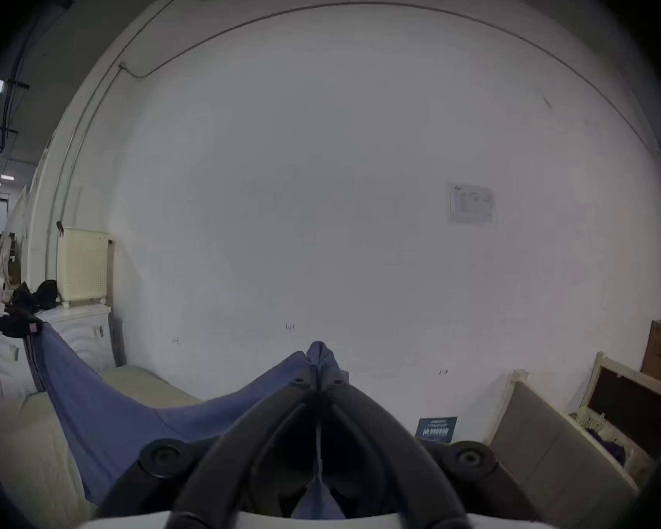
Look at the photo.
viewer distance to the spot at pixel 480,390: 66.1 centimetres
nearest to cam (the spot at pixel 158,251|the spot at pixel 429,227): the spot at pixel 429,227
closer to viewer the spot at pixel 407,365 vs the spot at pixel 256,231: the spot at pixel 407,365
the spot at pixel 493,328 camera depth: 67.0 centimetres
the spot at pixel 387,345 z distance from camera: 73.9 centimetres
